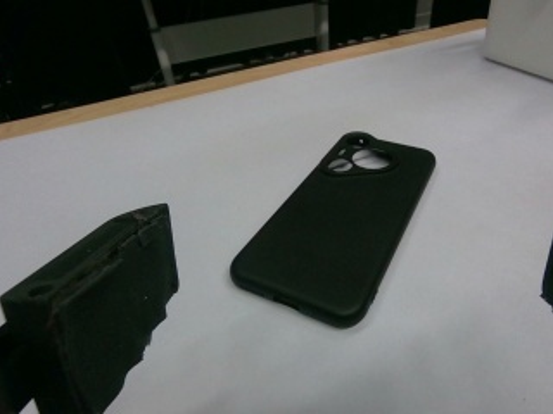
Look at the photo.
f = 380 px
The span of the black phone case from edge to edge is 75 mm.
